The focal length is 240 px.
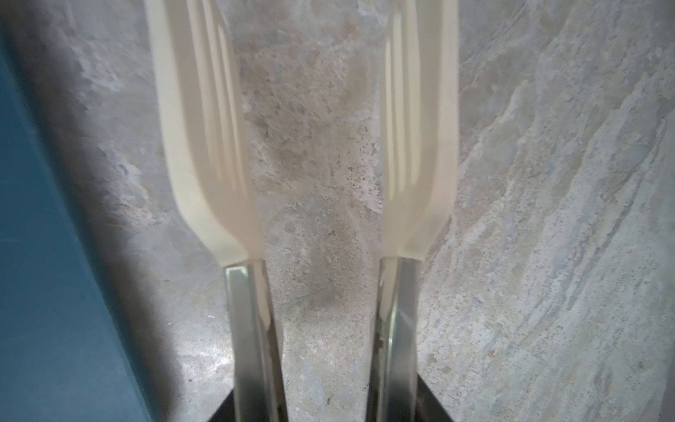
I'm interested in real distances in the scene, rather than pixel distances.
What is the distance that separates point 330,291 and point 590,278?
179 millimetres

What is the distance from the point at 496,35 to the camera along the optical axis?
125 mm

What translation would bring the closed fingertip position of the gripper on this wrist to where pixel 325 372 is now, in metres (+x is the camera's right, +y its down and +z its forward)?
(0.001, 0.023, 0.034)

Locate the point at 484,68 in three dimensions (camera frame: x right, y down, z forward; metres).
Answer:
(0.084, -0.079, 0.126)

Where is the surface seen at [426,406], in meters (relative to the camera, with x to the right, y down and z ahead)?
(0.028, 0.046, 0.065)

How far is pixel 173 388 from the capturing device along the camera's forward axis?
0.372ft

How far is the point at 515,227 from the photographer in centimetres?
14.2

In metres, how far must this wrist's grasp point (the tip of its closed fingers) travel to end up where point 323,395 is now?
0.050

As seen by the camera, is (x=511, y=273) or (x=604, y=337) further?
(x=604, y=337)

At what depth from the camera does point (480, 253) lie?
0.140 m

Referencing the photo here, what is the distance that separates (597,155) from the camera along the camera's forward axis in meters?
0.148

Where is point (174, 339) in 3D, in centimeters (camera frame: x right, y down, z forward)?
(-7.0, 4.9, 11.1)

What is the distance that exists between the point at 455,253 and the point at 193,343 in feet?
0.474

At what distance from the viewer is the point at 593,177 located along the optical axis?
14.9cm

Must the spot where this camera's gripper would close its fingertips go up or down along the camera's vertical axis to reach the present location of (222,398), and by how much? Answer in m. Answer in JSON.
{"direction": "down", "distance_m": 0.030}

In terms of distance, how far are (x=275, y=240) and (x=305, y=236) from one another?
0.015 meters

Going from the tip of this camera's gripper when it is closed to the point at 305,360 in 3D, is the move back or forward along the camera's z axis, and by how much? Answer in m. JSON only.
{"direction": "forward", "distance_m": 0.031}

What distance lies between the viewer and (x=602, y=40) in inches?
5.42

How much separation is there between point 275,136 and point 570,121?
6.77 inches

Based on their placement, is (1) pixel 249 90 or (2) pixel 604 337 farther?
(2) pixel 604 337

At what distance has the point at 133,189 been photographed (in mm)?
100

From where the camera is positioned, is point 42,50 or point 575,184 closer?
point 42,50

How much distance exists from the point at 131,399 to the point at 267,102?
0.454ft

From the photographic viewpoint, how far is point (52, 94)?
91 mm

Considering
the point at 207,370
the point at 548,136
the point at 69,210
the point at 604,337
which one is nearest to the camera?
the point at 69,210

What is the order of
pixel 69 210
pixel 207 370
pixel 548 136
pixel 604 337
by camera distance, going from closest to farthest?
pixel 69 210, pixel 207 370, pixel 548 136, pixel 604 337

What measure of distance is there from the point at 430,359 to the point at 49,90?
21.5 cm
